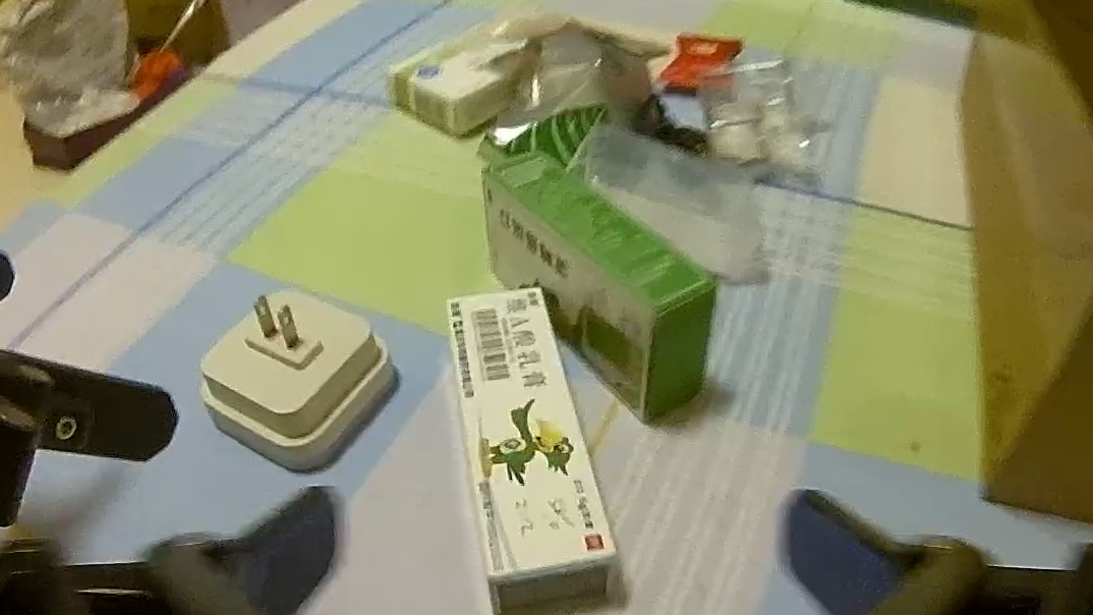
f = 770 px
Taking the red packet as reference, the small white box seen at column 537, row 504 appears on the left side in the photo.
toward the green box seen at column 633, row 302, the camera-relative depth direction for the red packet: closer
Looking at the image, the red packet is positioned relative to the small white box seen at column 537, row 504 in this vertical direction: up.
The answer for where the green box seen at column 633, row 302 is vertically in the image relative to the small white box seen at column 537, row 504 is up.
